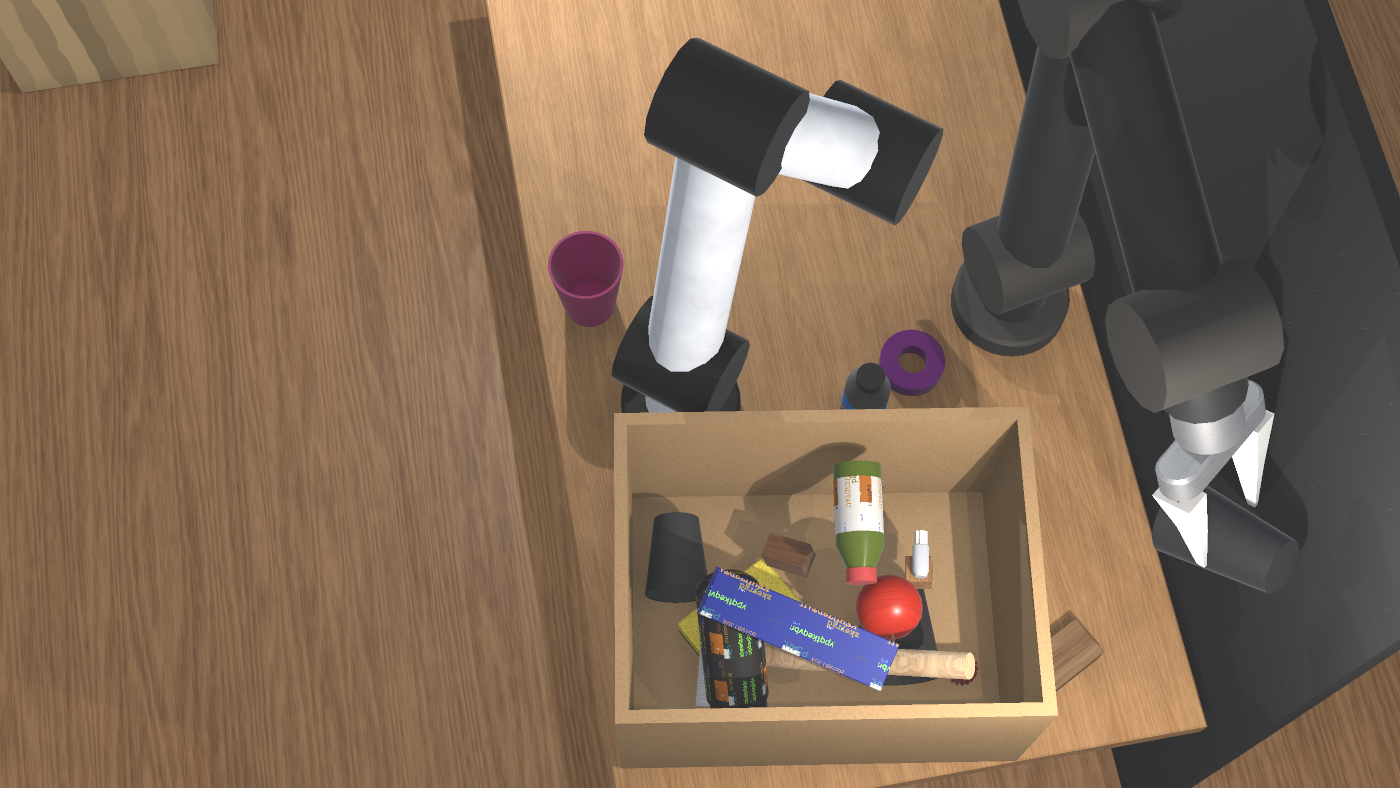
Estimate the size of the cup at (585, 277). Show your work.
True size ~ 10.4 cm
Endpoints: (585, 231), (585, 326)
Apparent size = 326 - 231 = 95 px
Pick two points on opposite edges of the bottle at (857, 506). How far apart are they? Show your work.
True size ~ 12.0 cm
Endpoints: (856, 461), (861, 584)
Apparent size = sqrt((861 - 856)**2 + (584 - 461)**2) = 123 px
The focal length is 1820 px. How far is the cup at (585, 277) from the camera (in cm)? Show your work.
Depth = focal length * true size / apparent size = 1820 * 10.4 / 95 = 199.2 cm
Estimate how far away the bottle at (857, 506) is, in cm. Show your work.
Depth = focal length * true size / apparent size = 1820 * 12.0 / 123 = 177.6 cm
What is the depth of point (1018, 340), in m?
1.99
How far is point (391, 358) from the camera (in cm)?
270.6
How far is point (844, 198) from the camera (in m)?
1.69
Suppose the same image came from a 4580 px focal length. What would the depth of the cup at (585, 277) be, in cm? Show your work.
Depth = focal length * true size / apparent size = 4580 * 10.4 / 95 = 501.4 cm
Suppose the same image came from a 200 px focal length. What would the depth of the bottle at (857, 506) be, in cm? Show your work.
Depth = focal length * true size / apparent size = 200 * 12.0 / 123 = 19.5 cm
